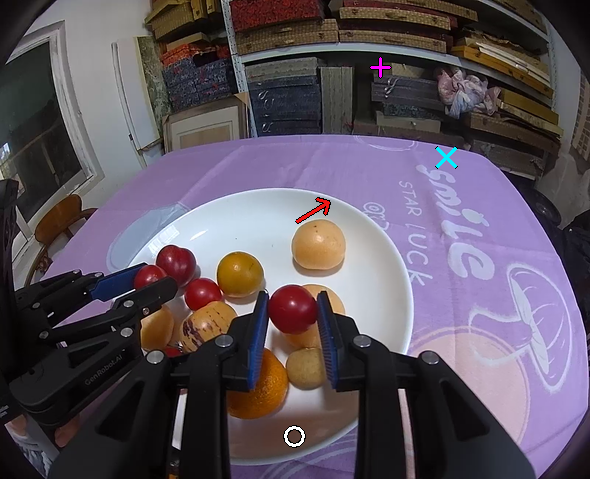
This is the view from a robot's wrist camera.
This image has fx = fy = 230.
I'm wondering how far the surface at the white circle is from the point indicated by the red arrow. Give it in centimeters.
20.4
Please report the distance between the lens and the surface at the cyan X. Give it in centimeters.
36.8
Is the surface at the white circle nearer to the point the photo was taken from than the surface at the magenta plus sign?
yes
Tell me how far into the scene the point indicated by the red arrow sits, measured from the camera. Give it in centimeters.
22.4
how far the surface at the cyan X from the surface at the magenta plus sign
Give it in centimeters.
85.0
